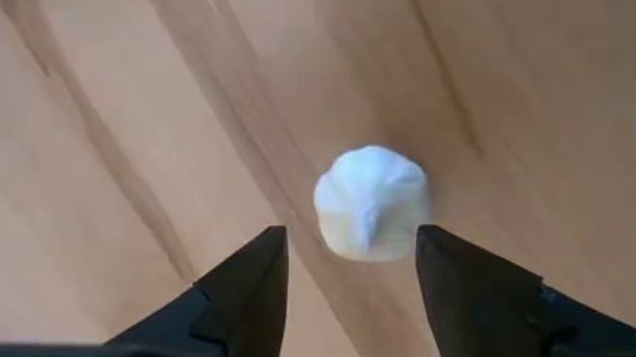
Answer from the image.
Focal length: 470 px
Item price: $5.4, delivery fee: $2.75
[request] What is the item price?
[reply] $5.4
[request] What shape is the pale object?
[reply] Roughly round
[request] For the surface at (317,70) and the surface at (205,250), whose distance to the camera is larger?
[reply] surface at (205,250)
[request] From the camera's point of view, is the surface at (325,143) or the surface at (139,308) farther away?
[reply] surface at (139,308)
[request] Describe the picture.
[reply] A small whitish, rounded object that looks like a garlic bulb sits on a wood-grain surface, with two black gripper fingers below it.
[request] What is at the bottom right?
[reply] It is a black gripper finger.
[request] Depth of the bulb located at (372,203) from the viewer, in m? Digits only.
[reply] 0.126
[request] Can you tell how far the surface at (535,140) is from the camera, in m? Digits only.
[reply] 0.144
